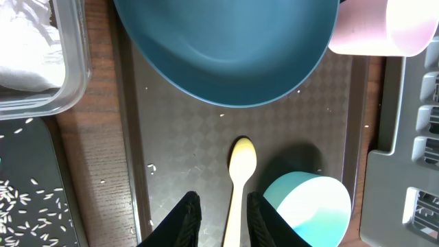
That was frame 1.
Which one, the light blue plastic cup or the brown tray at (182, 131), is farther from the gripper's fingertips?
The light blue plastic cup.
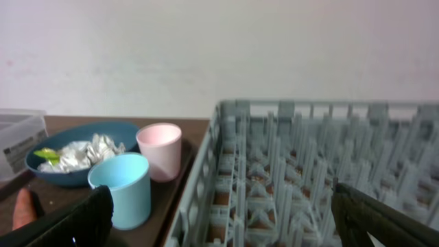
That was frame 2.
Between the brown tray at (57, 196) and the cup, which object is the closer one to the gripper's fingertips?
The cup.
